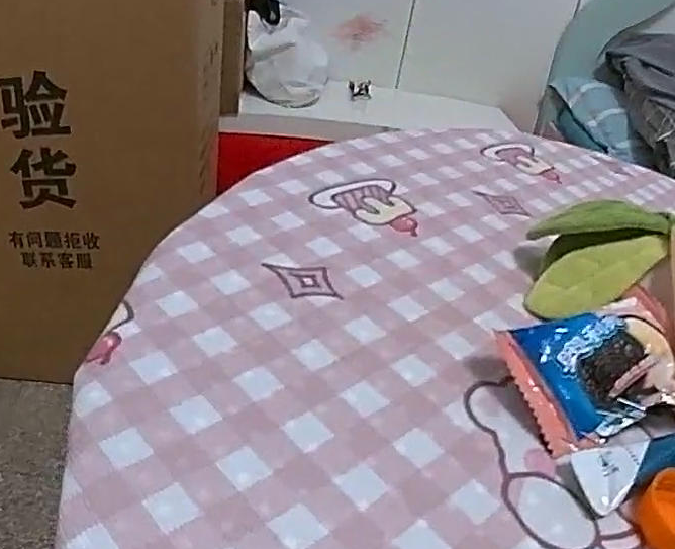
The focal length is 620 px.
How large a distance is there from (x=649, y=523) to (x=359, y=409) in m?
0.10

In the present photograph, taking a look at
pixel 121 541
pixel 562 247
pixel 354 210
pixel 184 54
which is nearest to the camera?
pixel 121 541

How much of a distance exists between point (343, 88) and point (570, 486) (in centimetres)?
135.9

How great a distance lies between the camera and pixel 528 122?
1.57m

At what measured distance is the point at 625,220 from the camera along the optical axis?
24.8 cm

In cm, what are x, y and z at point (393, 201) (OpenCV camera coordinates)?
(2.8, -3.7, 30.9)

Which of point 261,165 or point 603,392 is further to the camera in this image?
point 261,165

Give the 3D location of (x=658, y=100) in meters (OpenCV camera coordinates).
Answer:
(0.671, -0.399, 1.156)

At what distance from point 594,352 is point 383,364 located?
75 mm

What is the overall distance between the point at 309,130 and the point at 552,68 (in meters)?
0.69

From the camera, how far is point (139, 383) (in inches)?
7.28

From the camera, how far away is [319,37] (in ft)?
4.72

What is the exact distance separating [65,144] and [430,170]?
645 mm

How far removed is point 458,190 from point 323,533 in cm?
22.6

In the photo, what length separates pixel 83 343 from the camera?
40.25 inches

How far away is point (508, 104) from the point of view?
1.55 meters

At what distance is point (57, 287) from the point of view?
0.95 m

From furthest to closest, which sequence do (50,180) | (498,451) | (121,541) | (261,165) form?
(261,165) → (50,180) → (498,451) → (121,541)

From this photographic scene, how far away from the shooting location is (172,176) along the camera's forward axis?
872 millimetres

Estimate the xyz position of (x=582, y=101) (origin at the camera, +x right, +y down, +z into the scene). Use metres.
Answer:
(0.593, -0.443, 1.398)

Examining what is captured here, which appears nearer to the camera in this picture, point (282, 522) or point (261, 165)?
point (282, 522)

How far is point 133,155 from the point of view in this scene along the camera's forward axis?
841mm

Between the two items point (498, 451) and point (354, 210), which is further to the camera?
point (354, 210)
